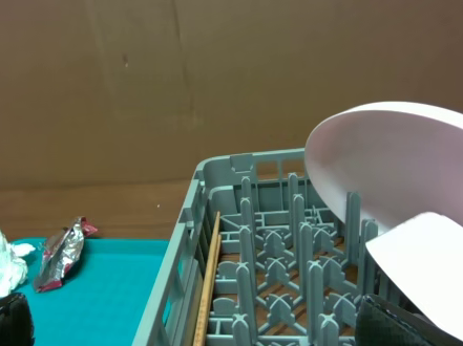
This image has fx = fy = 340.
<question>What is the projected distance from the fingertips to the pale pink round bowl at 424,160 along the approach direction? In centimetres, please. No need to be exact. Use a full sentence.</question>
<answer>Looking down the gripper's axis, the fingertips are behind the pale pink round bowl at 424,160 by 15 cm.</answer>
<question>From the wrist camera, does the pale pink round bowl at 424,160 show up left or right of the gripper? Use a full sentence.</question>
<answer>Relative to my fingers, the pale pink round bowl at 424,160 is on my right.</answer>
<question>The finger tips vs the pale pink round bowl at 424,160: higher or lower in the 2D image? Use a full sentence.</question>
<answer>The finger tips are lower in the 2D image.</answer>
